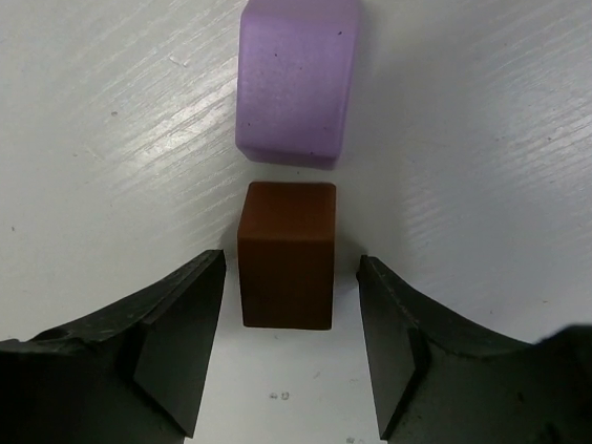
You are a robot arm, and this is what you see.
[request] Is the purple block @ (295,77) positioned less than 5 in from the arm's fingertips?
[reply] Yes
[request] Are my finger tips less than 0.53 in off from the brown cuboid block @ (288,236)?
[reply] No
